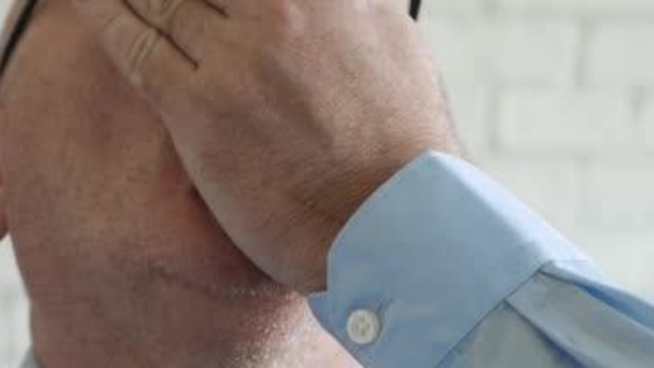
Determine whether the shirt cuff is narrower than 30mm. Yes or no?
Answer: no
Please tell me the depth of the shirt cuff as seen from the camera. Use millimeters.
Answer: About 834mm from the camera.
